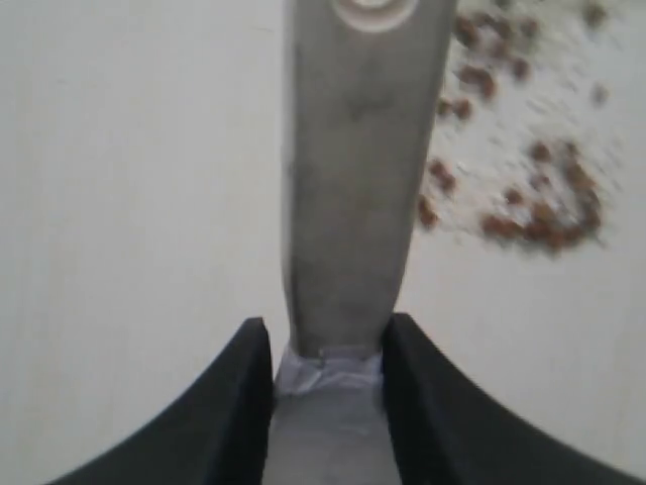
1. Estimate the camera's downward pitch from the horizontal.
65°
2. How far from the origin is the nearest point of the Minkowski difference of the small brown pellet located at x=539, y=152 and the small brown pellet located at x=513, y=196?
16 millimetres
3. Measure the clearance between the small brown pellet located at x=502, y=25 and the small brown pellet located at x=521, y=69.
9 millimetres
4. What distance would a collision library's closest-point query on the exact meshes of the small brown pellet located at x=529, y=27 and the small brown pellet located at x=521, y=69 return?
9 millimetres
